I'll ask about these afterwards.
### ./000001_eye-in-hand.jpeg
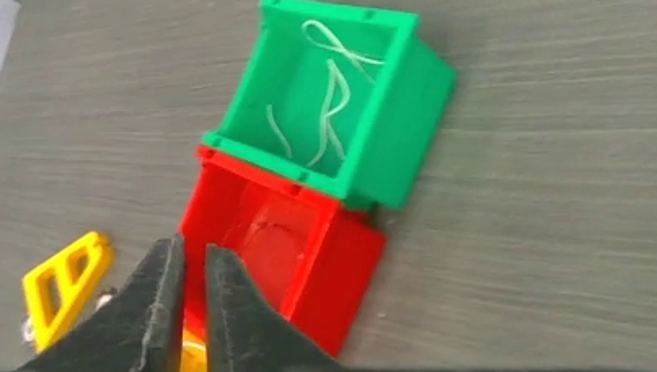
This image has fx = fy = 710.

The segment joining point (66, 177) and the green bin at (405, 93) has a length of 0.459 m.
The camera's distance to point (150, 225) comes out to 0.650 m.
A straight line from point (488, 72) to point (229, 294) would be 0.412 m long.
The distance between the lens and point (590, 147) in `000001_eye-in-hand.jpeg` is 0.439 m.
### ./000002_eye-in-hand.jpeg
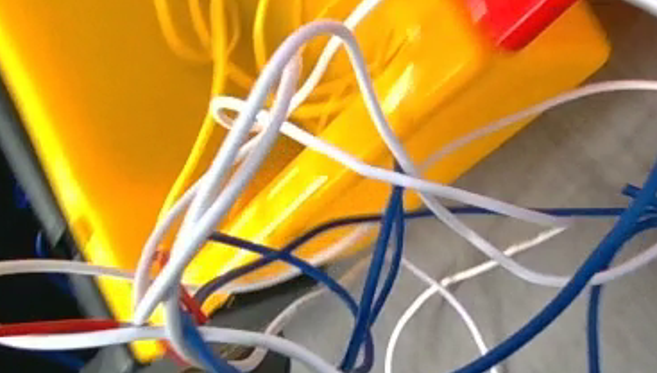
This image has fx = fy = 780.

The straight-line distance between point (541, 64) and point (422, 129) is 0.036 m.
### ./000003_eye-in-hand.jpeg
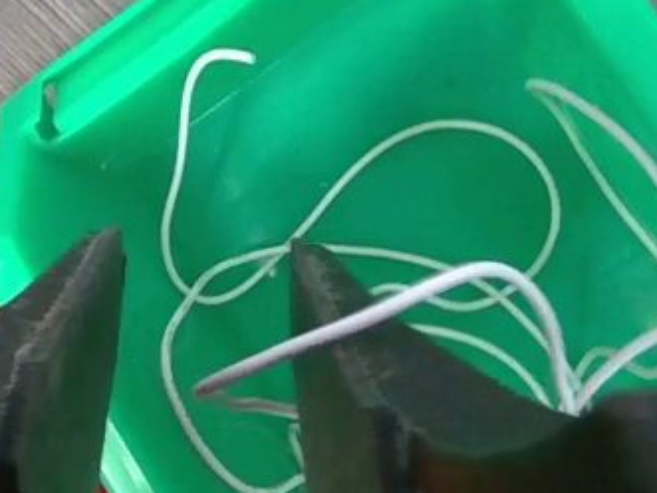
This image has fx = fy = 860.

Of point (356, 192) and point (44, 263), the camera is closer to point (44, 263).
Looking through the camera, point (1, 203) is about 0.164 m away.
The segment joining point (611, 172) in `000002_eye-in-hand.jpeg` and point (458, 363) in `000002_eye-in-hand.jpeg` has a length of 0.076 m.
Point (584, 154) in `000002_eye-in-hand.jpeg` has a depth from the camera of 0.189 m.
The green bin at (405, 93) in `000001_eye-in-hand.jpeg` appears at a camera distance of 0.460 m.
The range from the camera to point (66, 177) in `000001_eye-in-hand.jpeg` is 0.762 m.
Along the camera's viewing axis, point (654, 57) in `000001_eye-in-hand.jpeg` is 0.434 m out.
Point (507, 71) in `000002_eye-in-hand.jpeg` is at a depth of 0.143 m.
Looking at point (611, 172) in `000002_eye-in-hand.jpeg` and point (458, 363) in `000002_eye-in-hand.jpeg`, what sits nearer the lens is point (611, 172) in `000002_eye-in-hand.jpeg`.
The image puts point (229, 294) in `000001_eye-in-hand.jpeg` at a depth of 0.109 m.
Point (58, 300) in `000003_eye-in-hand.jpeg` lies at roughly 0.108 m from the camera.
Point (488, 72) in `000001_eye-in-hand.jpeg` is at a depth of 0.492 m.
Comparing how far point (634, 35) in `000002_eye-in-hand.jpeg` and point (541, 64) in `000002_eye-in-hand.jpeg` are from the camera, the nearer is point (541, 64) in `000002_eye-in-hand.jpeg`.
